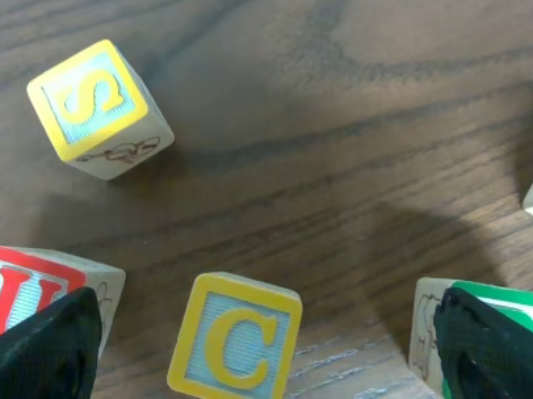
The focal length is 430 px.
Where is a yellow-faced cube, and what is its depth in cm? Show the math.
Position in the image: (236, 341)
Endpoints: (181, 327), (292, 355)
Size in pixels = √((292 - 181)² + (355 - 327)²) = 114 px
Actual size ≈ 2.9 cm
Depth = focal length × actual size / size in pixels = 430 × 2.9 / 114 = 10.9 cm
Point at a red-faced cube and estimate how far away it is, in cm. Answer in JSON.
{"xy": [29, 276], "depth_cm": 11.6}
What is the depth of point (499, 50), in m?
0.156
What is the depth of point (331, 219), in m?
0.145
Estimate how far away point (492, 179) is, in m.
0.145
